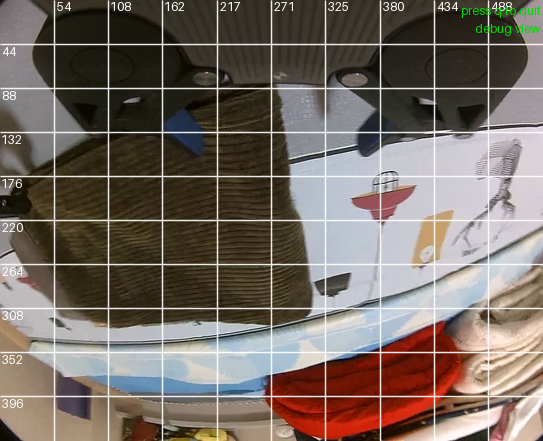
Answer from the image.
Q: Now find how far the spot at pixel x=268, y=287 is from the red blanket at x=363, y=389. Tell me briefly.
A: Just about 531 millimeters.
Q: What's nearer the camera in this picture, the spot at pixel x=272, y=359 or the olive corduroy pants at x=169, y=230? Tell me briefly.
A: the olive corduroy pants at x=169, y=230
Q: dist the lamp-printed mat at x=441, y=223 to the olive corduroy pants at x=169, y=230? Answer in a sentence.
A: That's roughly 359 millimeters.
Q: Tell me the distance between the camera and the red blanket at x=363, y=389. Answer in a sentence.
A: I'd estimate 520 millimeters.
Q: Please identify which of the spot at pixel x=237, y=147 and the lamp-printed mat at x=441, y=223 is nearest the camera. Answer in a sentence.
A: That's the spot at pixel x=237, y=147.
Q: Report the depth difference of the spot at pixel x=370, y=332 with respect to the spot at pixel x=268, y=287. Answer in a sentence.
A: That's about 274 millimeters.
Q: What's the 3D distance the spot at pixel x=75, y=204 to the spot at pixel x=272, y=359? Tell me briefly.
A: Around 550 millimeters.
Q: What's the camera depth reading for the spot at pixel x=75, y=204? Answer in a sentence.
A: The depth is 153 millimeters.
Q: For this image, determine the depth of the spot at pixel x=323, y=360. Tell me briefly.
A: Roughly 574 millimeters from the viewpoint.
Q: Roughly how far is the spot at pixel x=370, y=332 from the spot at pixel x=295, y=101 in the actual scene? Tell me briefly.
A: About 546 millimeters.
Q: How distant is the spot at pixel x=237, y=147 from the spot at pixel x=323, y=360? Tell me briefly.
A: Somewhere around 617 millimeters.
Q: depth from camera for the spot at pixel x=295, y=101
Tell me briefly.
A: Roughly 195 millimeters.
